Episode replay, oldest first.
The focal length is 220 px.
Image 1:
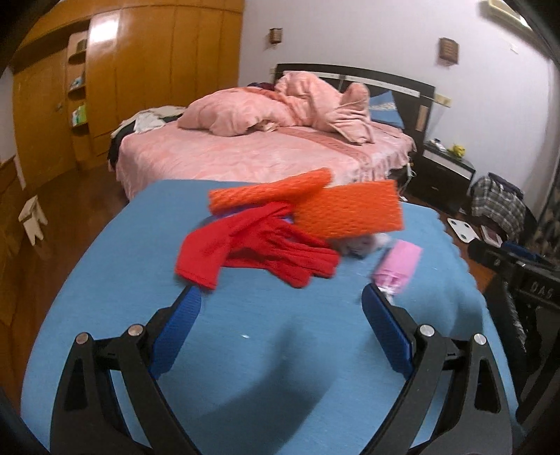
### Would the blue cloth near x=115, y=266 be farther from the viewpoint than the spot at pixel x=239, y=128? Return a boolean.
false

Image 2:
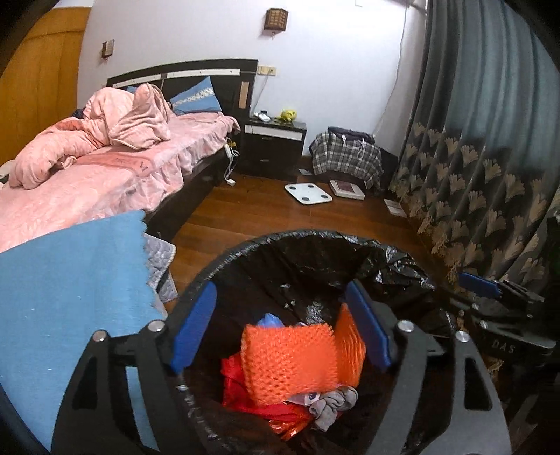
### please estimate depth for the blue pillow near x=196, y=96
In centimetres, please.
149.2 centimetres

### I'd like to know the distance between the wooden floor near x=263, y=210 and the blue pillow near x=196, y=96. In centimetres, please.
119.7 centimetres

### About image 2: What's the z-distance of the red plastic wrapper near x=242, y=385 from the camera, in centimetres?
19.3 centimetres

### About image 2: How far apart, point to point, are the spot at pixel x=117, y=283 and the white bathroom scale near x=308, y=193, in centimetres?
152.4 centimetres

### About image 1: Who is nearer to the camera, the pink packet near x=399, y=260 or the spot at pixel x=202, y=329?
the spot at pixel x=202, y=329

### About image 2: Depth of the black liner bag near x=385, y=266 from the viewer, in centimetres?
28.7 centimetres

